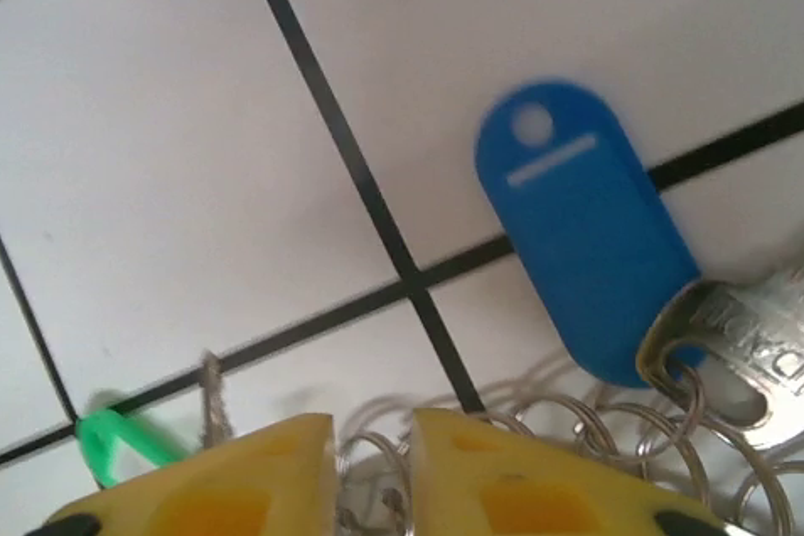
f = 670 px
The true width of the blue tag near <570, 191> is 22 mm.
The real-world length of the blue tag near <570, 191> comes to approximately 40 mm.
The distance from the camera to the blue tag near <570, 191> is 98 mm.
